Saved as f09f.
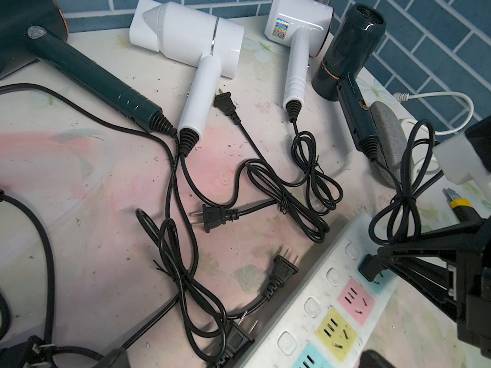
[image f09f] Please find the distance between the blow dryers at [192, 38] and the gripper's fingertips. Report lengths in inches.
14.4

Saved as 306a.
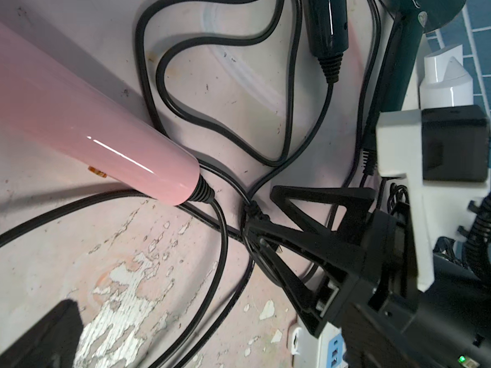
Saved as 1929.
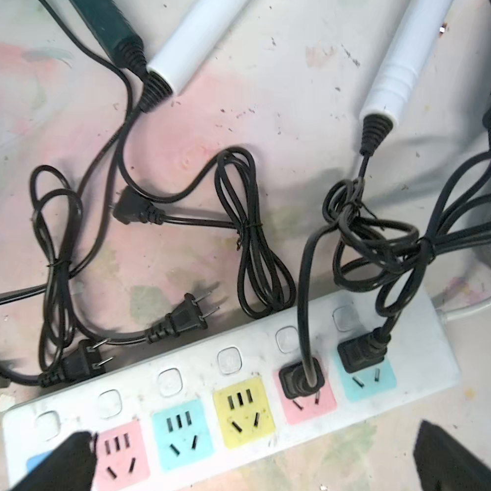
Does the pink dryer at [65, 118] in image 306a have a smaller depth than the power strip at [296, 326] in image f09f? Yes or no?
yes

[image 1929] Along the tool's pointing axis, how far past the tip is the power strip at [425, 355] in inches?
4.2

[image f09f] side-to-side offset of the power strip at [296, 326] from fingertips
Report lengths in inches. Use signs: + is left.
-1.9

